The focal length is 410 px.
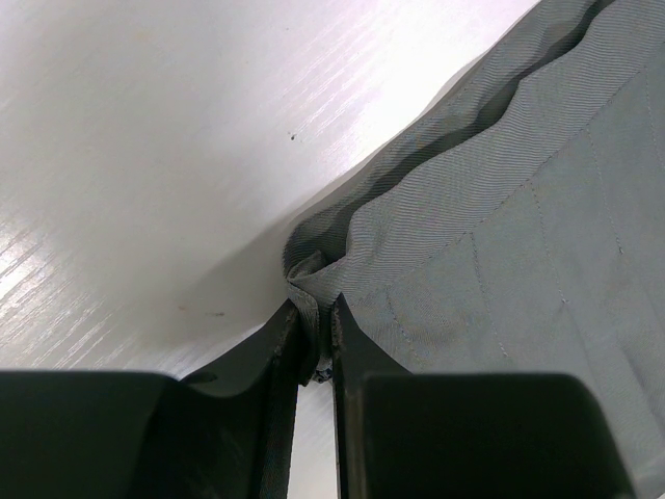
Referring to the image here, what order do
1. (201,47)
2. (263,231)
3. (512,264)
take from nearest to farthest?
(201,47), (263,231), (512,264)

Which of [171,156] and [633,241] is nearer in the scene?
[171,156]

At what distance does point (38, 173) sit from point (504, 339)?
199 millimetres

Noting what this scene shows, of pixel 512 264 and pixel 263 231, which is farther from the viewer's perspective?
pixel 512 264

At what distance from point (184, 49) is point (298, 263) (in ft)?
0.251

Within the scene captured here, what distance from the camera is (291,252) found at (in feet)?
0.481

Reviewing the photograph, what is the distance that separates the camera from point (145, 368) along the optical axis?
0.137m

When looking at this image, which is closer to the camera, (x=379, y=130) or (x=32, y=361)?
(x=32, y=361)

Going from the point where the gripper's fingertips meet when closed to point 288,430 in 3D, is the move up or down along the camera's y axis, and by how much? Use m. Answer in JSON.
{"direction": "down", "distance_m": 0.026}

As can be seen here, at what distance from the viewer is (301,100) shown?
133mm

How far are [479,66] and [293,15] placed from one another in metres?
0.077

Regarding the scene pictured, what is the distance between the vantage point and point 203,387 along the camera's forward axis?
0.066 metres

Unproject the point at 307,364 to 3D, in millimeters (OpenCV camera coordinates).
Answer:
(-8, 36, 133)

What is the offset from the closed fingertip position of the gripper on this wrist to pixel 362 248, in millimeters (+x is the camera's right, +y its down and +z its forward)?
(17, -18, 1)

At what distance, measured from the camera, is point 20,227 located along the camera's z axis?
0.361 ft

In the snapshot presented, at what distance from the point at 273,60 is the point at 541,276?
6.35 inches

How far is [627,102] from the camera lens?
0.194 metres

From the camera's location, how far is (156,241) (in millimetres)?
126

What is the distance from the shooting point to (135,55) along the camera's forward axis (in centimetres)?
11.0

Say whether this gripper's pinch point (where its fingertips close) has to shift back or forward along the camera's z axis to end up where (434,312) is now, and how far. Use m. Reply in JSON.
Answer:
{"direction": "forward", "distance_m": 0.029}

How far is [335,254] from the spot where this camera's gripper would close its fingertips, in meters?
0.018

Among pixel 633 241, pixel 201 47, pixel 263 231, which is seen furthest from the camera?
pixel 633 241

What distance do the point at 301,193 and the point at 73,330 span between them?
3.29 inches

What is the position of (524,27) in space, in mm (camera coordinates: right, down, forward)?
(77, -90, 162)

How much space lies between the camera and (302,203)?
0.144m

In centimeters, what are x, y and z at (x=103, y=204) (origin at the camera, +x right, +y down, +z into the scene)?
(-6.6, -1.4, 11.7)

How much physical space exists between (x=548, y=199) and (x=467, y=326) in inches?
2.80
